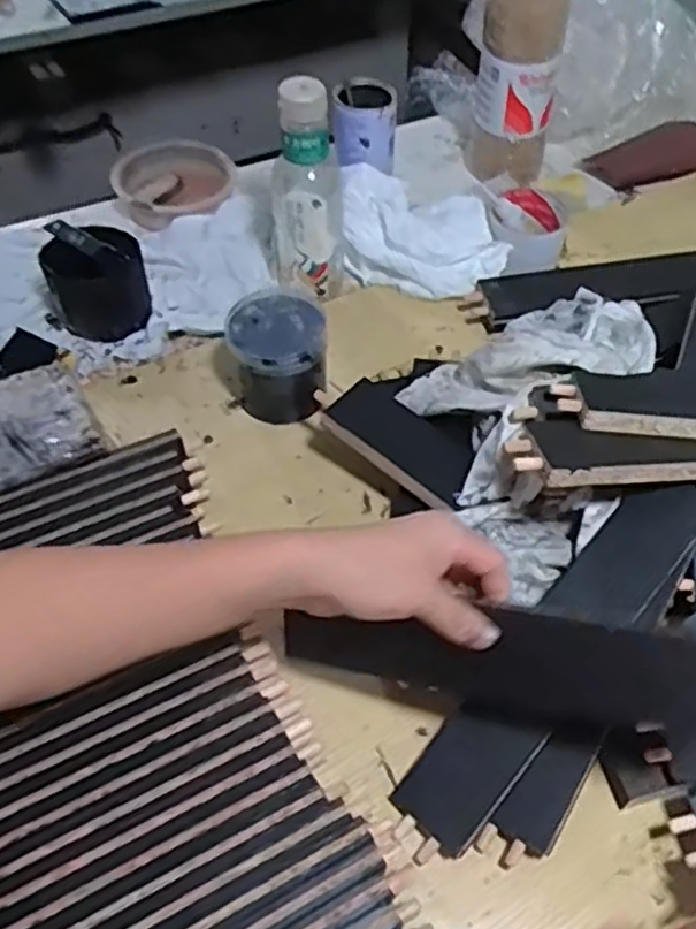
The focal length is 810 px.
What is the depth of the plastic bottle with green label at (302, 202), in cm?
73.9
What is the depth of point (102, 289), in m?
0.691
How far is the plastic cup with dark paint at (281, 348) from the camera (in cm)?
68.1
